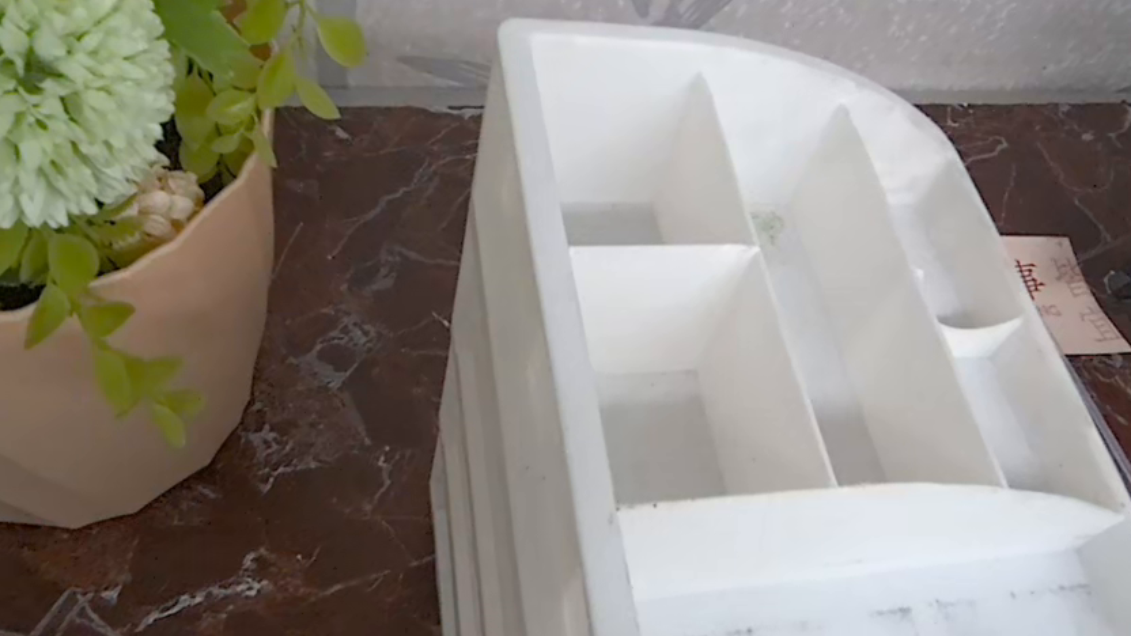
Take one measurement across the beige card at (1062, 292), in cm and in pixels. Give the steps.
True size ≈ 8.9 cm
Edge pixels: (1030, 237), (1099, 354)
Size in the image = √((1099 − 1030)² + (354 − 237)²) = 136 px
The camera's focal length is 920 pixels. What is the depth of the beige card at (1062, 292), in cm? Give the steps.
Depth = focal length × true size / size in the image = 920 × 8.9 / 136 = 60.2 cm
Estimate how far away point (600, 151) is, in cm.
28.0
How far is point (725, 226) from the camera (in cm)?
25.6
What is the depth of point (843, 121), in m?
0.285
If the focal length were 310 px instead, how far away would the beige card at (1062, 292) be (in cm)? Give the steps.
Depth = focal length × true size / size in the image = 310 × 8.9 / 136 = 20.3 cm
